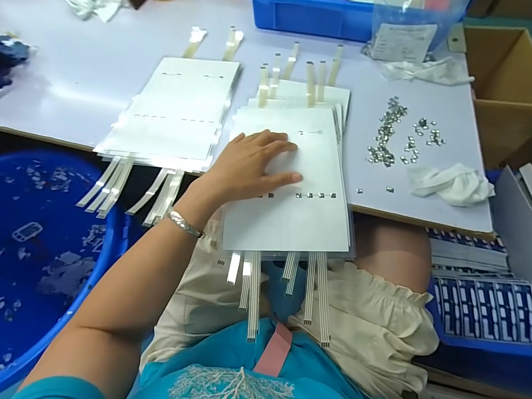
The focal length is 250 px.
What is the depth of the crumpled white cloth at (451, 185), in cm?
36.3
